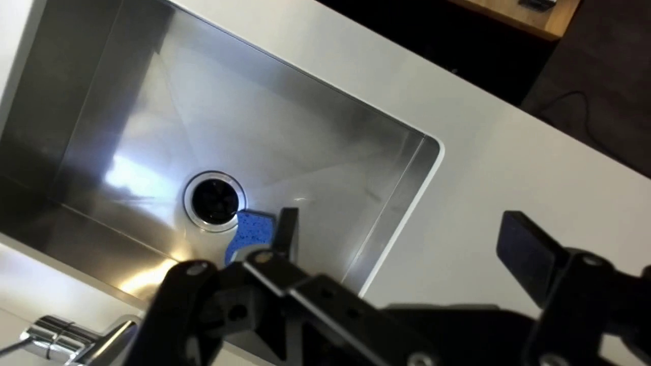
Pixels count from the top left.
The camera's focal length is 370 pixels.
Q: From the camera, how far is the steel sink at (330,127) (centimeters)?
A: 66.3
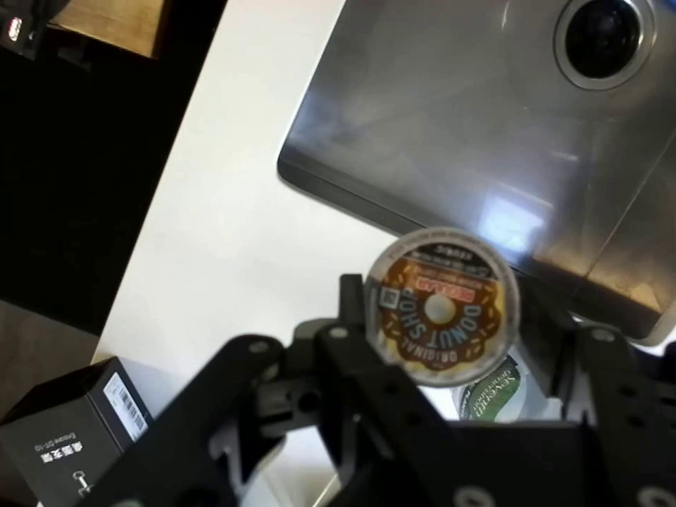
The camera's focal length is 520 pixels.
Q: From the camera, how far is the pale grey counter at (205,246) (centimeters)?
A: 45.1
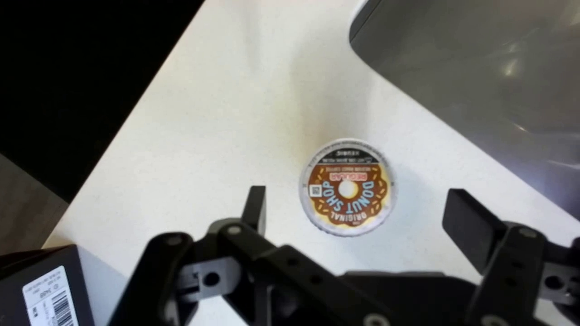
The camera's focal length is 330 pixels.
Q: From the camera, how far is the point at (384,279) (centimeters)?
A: 9.5
